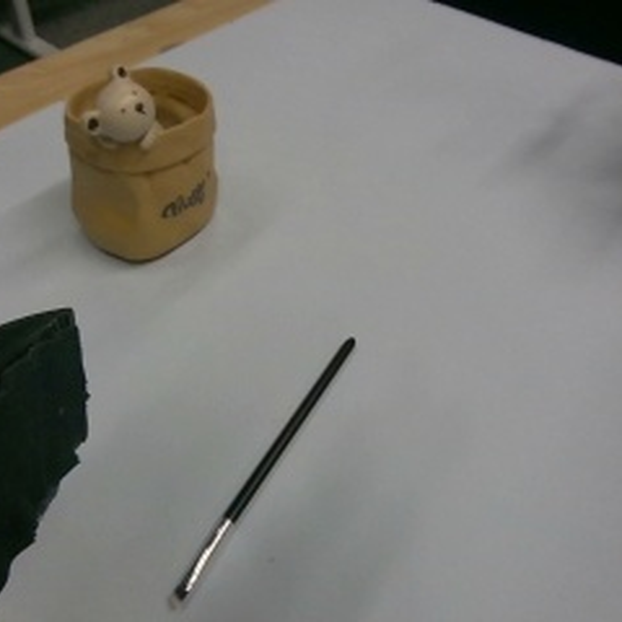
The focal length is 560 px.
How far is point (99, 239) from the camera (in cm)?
30.9
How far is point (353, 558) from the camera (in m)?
0.23
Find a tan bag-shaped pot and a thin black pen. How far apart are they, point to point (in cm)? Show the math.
Tan bag-shaped pot: pixel (143, 164), depth: about 27.5 cm
Thin black pen: pixel (270, 465), depth: about 24.6 cm
Offset across the image: about 15.4 cm
Depth offset = 27.5 - 24.6 = 2.9 cm
Straight-line distance = sqrt(offset across the image^2 + depth offset^2) = sqrt(15.4^2 + 2.9^2) = 15.7 cm
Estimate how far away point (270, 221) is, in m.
0.35
